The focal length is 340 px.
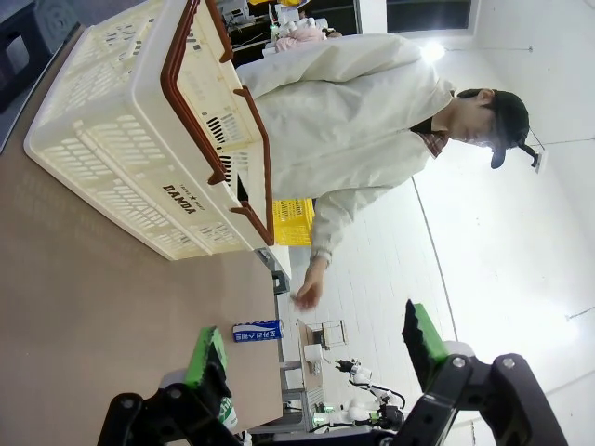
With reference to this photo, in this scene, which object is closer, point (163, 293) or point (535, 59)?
point (163, 293)

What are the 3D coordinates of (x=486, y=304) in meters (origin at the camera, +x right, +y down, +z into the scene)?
(2.320, 0.938, 3.632)

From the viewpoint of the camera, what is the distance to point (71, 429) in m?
0.28

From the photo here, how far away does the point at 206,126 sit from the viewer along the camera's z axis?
0.63 metres

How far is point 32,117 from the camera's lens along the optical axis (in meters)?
0.30

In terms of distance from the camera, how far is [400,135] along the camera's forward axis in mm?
916

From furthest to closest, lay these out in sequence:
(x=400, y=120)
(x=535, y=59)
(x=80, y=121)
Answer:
(x=535, y=59) → (x=400, y=120) → (x=80, y=121)

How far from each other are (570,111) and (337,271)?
12.716 feet

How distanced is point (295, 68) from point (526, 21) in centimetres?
486.6

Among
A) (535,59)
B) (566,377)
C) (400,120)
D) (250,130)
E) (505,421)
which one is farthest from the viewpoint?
(535,59)

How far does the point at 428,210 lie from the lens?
419.2 centimetres

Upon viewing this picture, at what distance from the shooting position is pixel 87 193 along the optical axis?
0.38 m

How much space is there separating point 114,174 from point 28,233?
12.5 cm

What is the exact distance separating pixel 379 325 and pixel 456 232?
5.051 ft

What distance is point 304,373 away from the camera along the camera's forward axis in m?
2.56

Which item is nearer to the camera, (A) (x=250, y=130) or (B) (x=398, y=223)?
(A) (x=250, y=130)

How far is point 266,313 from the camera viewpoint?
1.21 metres

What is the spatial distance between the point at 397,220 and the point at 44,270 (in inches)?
167.58

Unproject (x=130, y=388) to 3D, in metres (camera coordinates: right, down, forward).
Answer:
(-0.245, 0.235, 0.413)

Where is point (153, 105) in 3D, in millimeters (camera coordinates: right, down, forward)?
(-128, -109, 269)

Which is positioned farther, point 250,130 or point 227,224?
point 250,130

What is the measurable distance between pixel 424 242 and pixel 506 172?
1.63 metres

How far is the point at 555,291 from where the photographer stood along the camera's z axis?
3.40 meters
